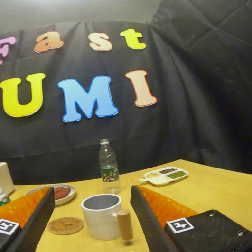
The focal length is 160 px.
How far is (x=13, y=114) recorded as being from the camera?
739mm

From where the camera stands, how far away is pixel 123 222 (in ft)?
0.64

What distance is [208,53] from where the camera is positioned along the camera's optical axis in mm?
747

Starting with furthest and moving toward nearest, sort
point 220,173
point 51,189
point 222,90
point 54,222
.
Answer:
point 222,90
point 220,173
point 54,222
point 51,189

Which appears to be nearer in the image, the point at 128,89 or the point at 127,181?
the point at 127,181

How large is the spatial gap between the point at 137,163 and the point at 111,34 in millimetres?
1077

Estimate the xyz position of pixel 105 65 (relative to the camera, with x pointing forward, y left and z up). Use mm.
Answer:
(953, 123, 458)

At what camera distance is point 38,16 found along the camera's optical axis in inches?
37.37

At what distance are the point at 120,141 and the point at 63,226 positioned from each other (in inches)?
26.67

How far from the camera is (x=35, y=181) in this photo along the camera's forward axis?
0.72m

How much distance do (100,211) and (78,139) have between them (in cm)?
67.4

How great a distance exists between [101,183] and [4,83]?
2.968ft

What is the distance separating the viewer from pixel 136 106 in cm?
96.3

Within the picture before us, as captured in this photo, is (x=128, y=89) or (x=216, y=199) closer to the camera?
(x=216, y=199)

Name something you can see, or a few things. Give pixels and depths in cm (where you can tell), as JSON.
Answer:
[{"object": "yellow wooden table", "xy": [214, 193], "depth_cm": 35.2}, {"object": "white toaster", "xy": [3, 176], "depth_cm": 44.1}, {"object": "round cork coaster", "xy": [66, 225], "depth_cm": 26.8}, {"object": "white cup", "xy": [100, 222], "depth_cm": 22.0}, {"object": "clear plastic bottle", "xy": [109, 166]}]

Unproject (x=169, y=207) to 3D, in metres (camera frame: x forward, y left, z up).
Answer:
(0.104, -0.038, -0.072)

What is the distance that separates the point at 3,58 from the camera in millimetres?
747

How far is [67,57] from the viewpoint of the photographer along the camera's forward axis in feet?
2.93
